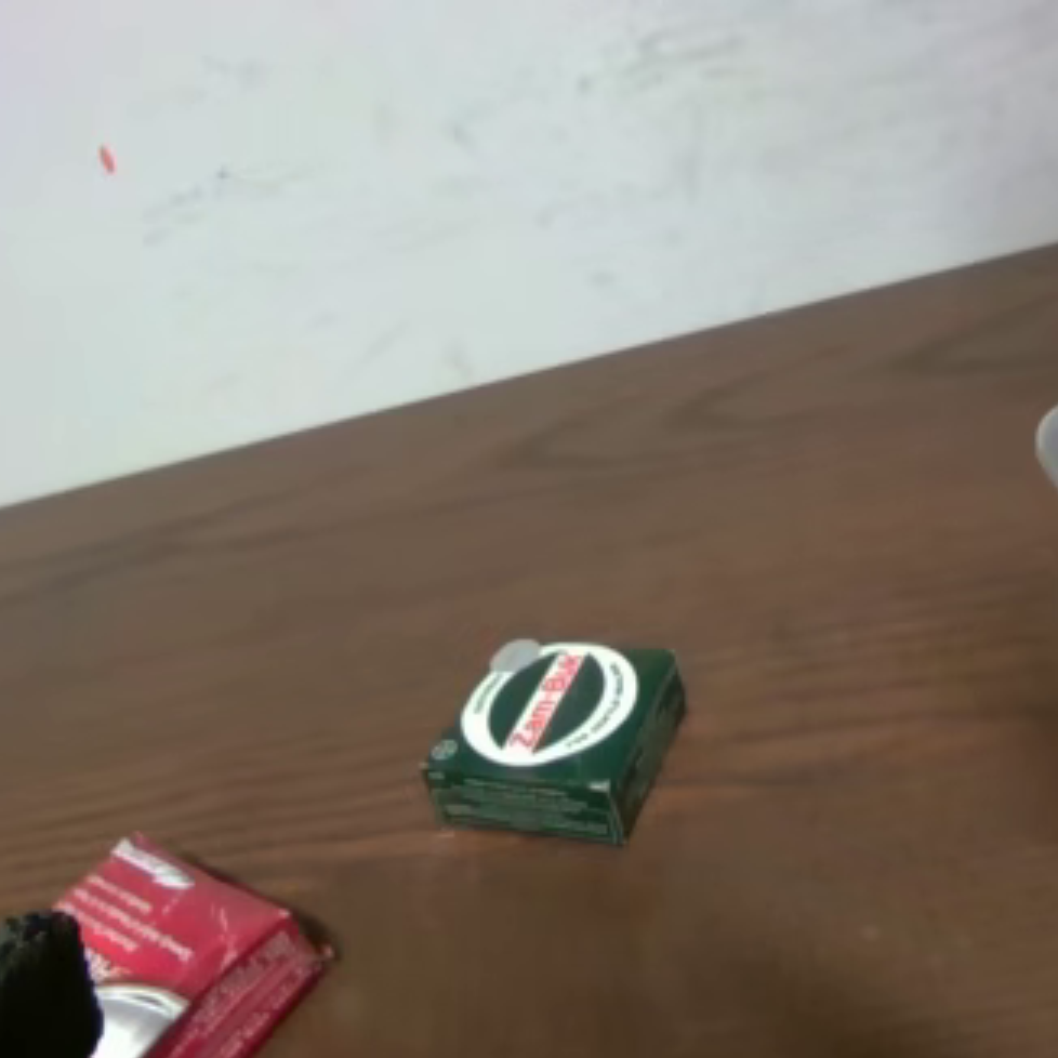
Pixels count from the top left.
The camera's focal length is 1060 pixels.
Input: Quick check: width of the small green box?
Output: 6.5 cm
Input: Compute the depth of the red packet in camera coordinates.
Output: 26.9 cm
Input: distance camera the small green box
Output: 31.1 cm
